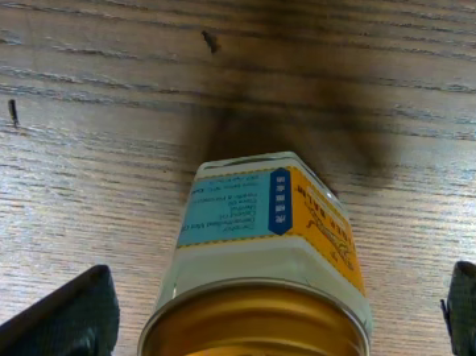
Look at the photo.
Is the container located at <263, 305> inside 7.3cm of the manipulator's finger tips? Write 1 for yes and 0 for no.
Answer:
1
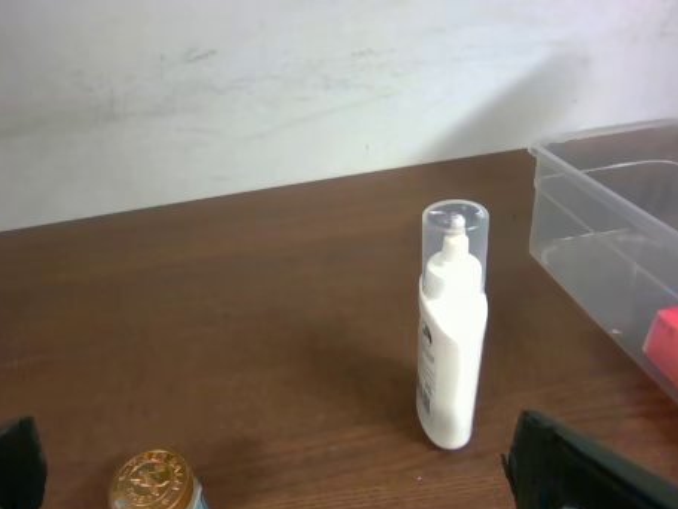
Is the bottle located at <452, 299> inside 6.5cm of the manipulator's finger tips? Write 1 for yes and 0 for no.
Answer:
0
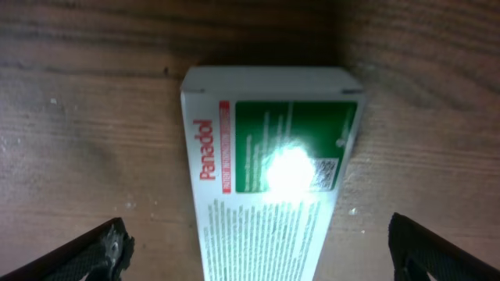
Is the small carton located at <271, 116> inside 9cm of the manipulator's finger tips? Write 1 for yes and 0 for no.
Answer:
1
